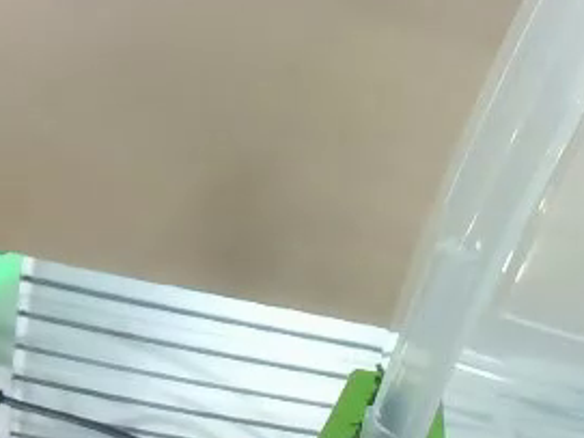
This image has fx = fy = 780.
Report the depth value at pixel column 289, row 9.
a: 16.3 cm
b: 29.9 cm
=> b
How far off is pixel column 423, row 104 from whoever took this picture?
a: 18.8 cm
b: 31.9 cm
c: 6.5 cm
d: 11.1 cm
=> b
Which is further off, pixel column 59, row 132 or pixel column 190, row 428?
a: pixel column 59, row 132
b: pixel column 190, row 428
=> b
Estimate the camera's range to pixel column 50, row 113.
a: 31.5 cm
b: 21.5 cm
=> a
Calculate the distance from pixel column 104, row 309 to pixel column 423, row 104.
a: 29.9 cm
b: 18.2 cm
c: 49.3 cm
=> a
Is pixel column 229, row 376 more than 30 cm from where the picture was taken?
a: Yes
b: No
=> a
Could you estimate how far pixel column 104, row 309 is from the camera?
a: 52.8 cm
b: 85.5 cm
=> a
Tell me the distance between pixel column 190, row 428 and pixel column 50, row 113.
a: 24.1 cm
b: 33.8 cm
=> b
